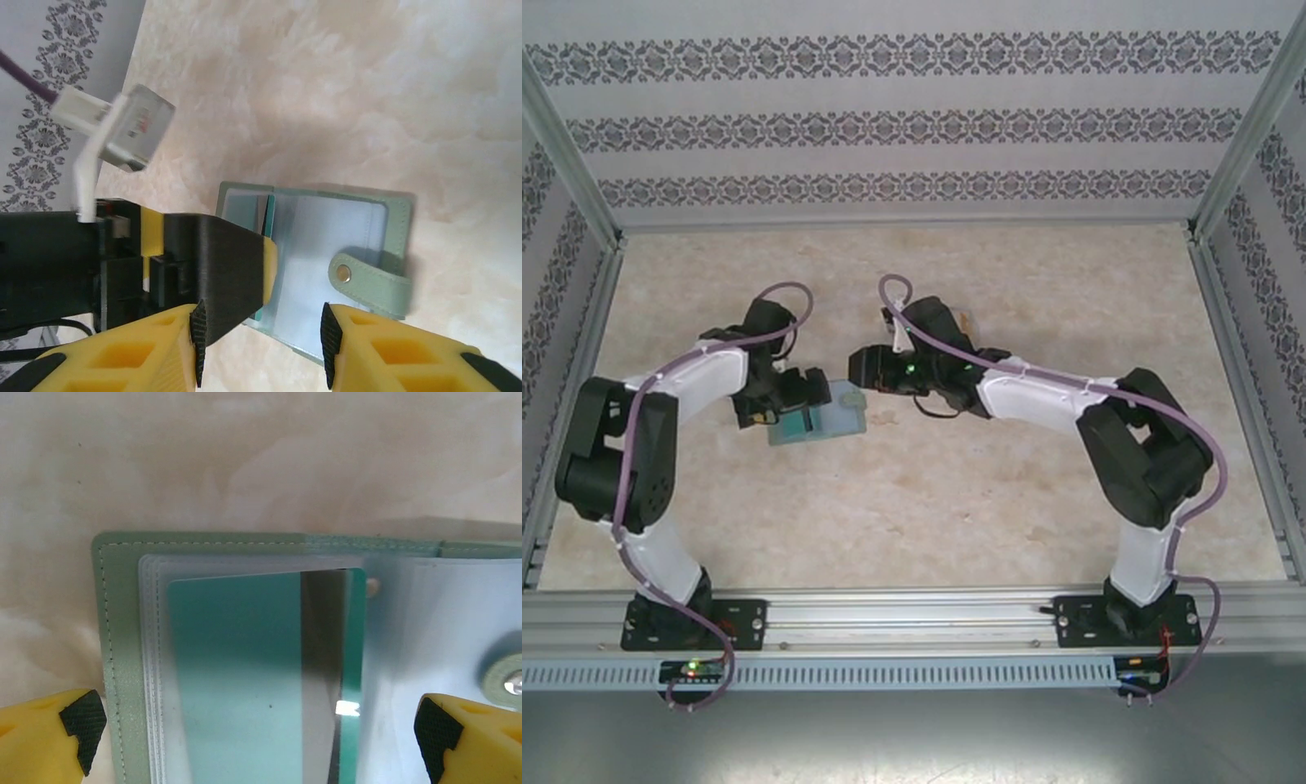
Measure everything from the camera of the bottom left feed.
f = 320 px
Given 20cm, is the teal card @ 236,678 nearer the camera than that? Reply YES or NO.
YES
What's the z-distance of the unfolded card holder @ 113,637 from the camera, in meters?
0.096m
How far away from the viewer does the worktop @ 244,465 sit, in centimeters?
8.9cm
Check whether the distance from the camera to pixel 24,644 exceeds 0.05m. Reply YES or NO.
YES
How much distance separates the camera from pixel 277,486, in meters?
0.092m
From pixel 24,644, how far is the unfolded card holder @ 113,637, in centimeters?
2.5cm
